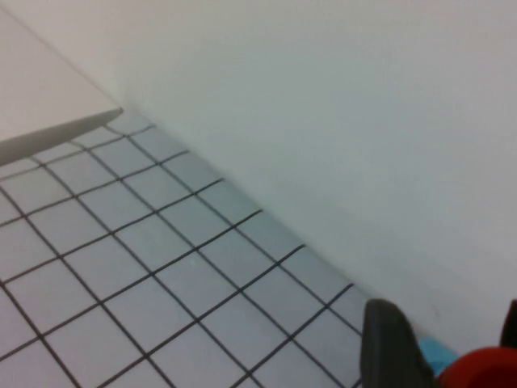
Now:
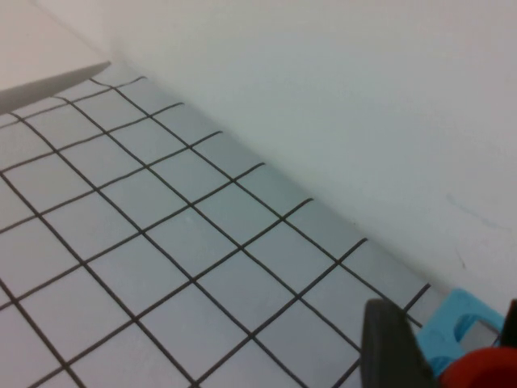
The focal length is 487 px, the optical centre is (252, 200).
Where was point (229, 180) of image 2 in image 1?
[229, 226]
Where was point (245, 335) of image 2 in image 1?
[244, 373]
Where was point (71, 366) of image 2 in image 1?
out of view
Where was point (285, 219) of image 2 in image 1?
[280, 264]
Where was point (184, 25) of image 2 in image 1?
[194, 85]
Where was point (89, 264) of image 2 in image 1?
[105, 304]
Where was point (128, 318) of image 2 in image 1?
[140, 355]
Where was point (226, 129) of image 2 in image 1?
[227, 177]
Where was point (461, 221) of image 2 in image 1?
[434, 275]
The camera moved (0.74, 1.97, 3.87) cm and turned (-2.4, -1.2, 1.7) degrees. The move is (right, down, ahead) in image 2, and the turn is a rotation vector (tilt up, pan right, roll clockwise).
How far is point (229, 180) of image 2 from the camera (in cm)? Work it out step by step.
In image 1: (229, 226)
Lens distortion: small
Without the rotation = (229, 226) rotated by (2.4, 1.2, -1.7) degrees = (240, 206)
Disparity in y = 206 - 180 = 26 px
Pixels from centre = 206 - 200 = 6 px
Depth = (focal length · move down - pixels from centre · move ahead) / disparity = (487 · 1.97 - 6 · 3.87) / 26 = (959.39 - 23.22) / 26 = 936.17 / 26 = 36.0 cm
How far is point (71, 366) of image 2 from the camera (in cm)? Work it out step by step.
In image 1: out of view, so can't triangulate
Estimated depth ≈ 23.5 cm
